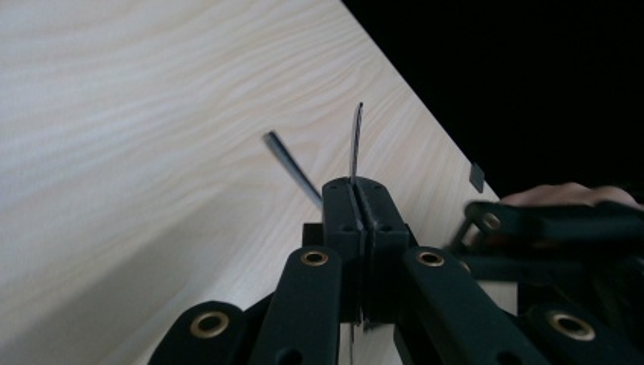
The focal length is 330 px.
Query: The surface at column 348, row 40 and the surface at column 239, row 242: distance?
1: 26.4 centimeters
2: 16.4 centimeters
Result: 1
Query: Between the surface at column 547, row 279 and the surface at column 413, row 282, what's closest to the camera?
1: the surface at column 547, row 279
2: the surface at column 413, row 282
Result: 2
Query: Where along the depth axis is the surface at column 3, row 161, counting from the camera?
1: 11.6 centimeters
2: 5.8 centimeters
Result: 1
Query: which one closer to camera, the surface at column 38, row 136 or the surface at column 348, row 40?
1: the surface at column 38, row 136
2: the surface at column 348, row 40
Result: 1
Query: what's the real distance the surface at column 230, row 242 to the surface at column 3, row 161
1: 4.1 centimeters
2: 8.7 centimeters
3: 1.9 centimeters
Result: 2
Query: So how far away from us is the surface at column 230, row 242 in this picture?
1: 15.6 centimeters
2: 11.1 centimeters
3: 21.9 centimeters
Result: 1
Query: Depth estimate for the surface at column 239, row 242, please.
1: 7.9 centimeters
2: 15.9 centimeters
Result: 2
